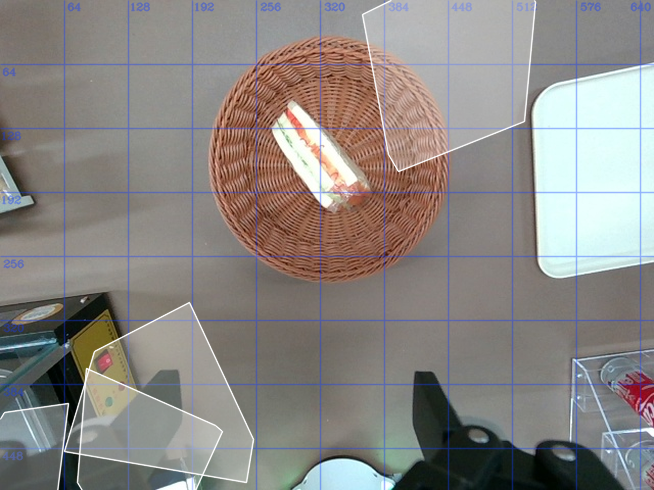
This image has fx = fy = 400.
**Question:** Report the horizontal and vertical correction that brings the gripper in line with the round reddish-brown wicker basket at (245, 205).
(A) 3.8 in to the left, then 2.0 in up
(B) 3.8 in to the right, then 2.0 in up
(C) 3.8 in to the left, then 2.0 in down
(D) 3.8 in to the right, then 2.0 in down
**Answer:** A

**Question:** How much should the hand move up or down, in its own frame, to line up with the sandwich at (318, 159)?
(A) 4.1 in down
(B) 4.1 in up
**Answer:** B

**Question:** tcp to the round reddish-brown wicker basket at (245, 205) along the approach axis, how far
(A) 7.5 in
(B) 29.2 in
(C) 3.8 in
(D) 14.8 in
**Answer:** D

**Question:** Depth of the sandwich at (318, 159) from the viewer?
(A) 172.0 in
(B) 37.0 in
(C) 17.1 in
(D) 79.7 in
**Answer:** C

